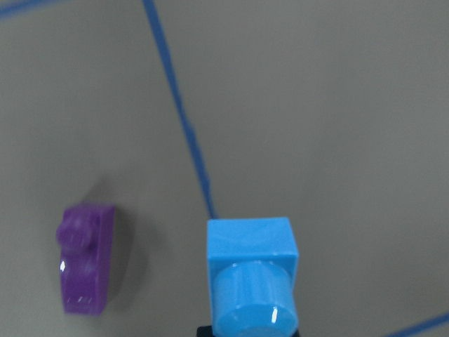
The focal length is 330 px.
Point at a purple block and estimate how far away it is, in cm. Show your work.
Position in the image: (85, 231)
Endpoints: (61, 257), (110, 260)
Apparent span = sqrt((110 - 61)**2 + (260 - 257)**2) = 49 px
Actual span ~ 3.9 cm
Distance = focal length * actual span / apparent span = 330 * 3.9 / 49 = 26.3 cm
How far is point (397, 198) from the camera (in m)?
0.311
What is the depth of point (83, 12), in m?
0.276
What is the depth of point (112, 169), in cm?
28.9
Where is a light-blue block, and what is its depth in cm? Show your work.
Position in the image: (253, 254)
Endpoints: (208, 277), (295, 277)
Apparent span = 295 - 208 = 87 px
Actual span ~ 3.6 cm
Distance = focal length * actual span / apparent span = 330 * 3.6 / 87 = 13.7 cm
